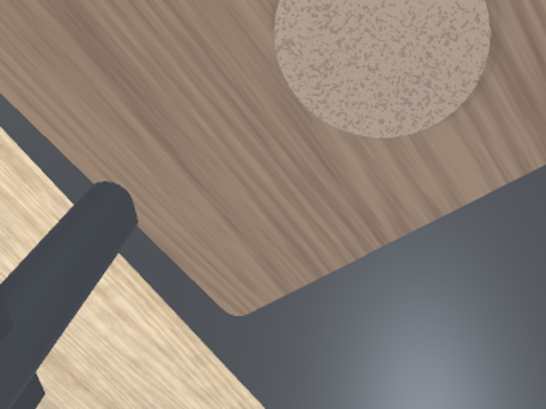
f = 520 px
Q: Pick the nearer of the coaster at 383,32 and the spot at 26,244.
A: The coaster at 383,32.
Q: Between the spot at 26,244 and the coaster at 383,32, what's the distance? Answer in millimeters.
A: 1388 mm.
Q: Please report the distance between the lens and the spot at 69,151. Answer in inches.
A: 11.0 in.
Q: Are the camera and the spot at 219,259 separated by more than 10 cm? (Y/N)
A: Y.
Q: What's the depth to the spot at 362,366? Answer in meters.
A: 0.337 m.
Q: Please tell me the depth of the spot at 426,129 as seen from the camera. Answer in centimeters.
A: 23.8 cm.
